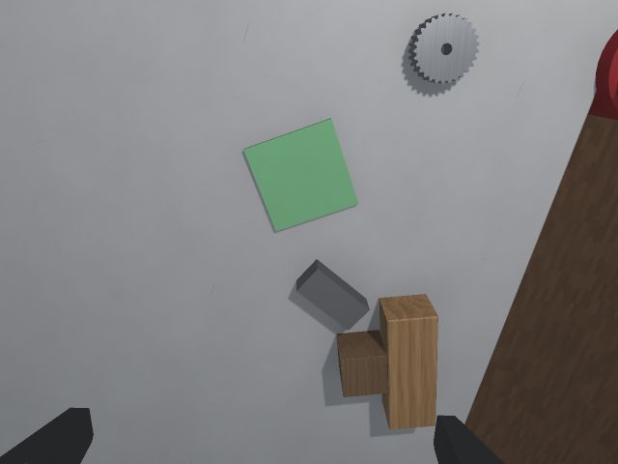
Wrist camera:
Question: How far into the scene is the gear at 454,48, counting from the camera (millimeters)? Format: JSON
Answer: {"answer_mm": 346}

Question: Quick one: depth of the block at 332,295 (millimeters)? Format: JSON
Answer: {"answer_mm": 416}

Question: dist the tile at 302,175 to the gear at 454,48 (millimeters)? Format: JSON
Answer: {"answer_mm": 154}

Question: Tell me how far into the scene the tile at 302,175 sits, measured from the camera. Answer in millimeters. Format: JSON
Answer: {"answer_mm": 393}

